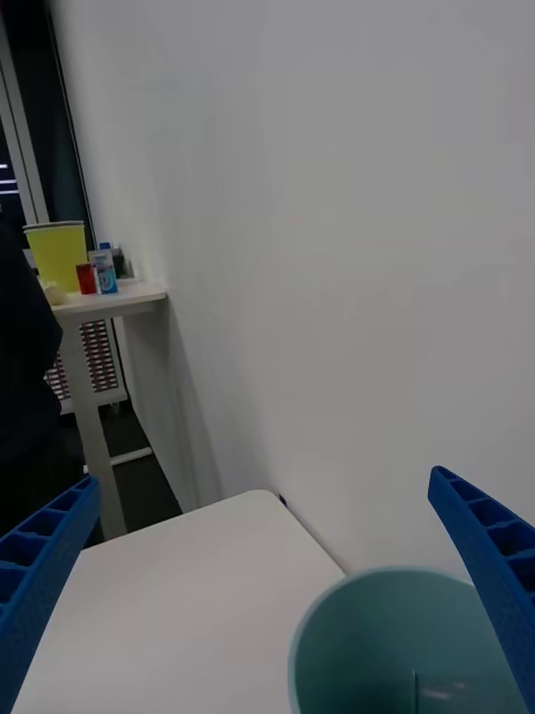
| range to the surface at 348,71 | 40.5 cm |
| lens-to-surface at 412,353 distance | 40.7 cm |
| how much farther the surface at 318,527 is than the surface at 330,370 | 12.8 cm |
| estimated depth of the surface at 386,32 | 35.4 cm |
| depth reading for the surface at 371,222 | 42.1 cm |
